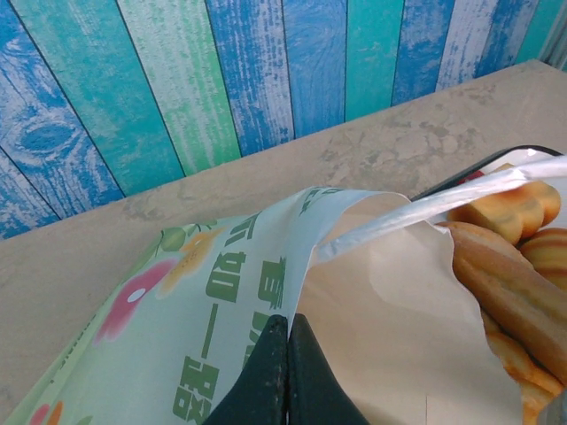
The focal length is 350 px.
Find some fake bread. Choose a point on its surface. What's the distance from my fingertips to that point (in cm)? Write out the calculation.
Where the fingertips would meet: at (287, 332), depth ≈ 9.5 cm
Fake bread: at (505, 283), depth ≈ 31.0 cm
Ahead = object depth - fingertip depth = 31.0 - 9.5 = 21.5 cm
Right of the fingertips ≈ 19.8 cm
Down from the fingertips ≈ 3.1 cm
Straight-line distance = √(ahead² + right² + down²) = √(21.5² + 19.8² + 3.1²) = 29.4 cm
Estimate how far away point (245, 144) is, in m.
0.550
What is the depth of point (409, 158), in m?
0.506
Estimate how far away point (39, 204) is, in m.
0.478
